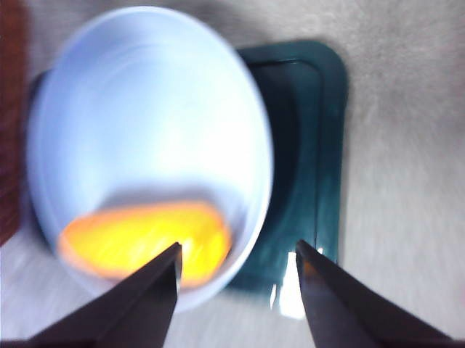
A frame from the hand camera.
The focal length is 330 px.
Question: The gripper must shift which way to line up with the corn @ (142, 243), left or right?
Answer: The corn @ (142, 243)? left.

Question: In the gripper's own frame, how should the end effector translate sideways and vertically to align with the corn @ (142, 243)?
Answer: Aligning the claw with the corn @ (142, 243) in the tool frame takes 0.059 m to the left and 0.039 m down.

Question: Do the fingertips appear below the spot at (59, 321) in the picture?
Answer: No.

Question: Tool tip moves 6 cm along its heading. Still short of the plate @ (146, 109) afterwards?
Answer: Yes

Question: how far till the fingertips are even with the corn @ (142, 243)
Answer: Looks like 0.065 m.

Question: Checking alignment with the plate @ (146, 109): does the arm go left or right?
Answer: I'd say left.

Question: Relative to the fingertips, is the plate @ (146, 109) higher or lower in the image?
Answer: The plate @ (146, 109) is higher in the image.

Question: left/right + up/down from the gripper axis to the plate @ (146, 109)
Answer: Go 0.069 m to the left and 0.028 m up.

